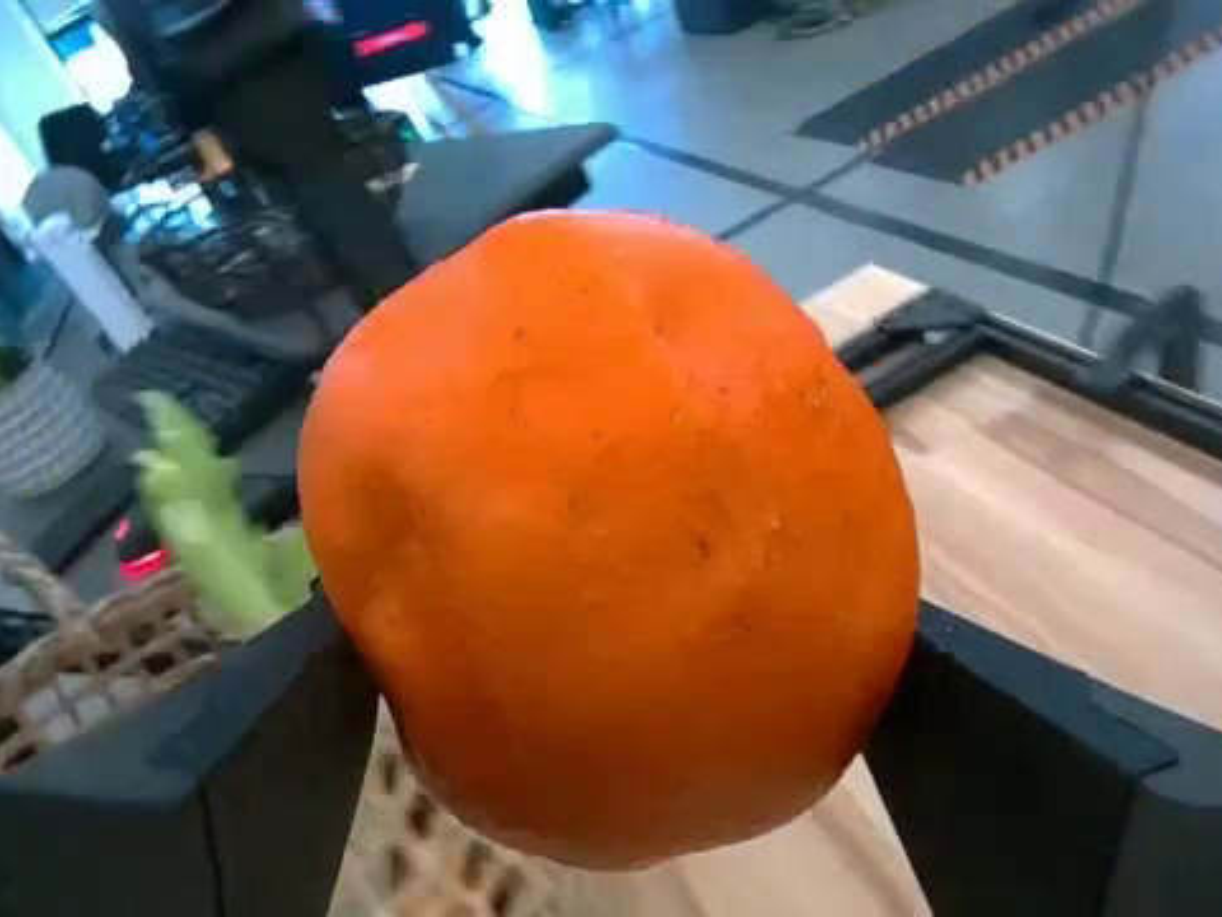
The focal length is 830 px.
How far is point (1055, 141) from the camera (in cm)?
247.8
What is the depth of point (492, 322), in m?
0.079
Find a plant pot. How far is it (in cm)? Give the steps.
Location: (29, 434)
Edges: (2, 390), (62, 482)
Apparent size = √((62 - 2)² + (482 - 390)²) = 110 px
Physical size ≈ 12.0 cm
Depth = focal length × physical size / apparent size = 830 × 12.0 / 110 = 90.5 cm
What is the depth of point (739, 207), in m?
2.945
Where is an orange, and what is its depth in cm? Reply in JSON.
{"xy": [612, 523], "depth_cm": 7.3}
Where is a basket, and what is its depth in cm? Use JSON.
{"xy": [131, 645], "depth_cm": 48.2}
